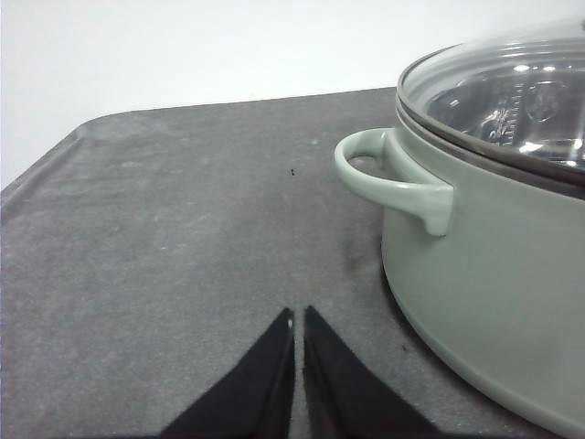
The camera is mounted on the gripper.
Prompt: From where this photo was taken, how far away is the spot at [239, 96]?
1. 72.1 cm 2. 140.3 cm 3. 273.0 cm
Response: 1.

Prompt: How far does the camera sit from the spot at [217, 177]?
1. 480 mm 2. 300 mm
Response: 1.

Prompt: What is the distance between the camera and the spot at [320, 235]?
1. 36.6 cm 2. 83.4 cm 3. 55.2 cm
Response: 1.

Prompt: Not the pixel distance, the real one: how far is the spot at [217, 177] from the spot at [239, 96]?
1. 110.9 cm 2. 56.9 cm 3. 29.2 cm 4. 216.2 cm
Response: 3.

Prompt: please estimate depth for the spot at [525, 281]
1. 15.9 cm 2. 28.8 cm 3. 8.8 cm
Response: 1.

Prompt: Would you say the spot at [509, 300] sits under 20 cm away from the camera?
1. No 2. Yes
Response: 2.

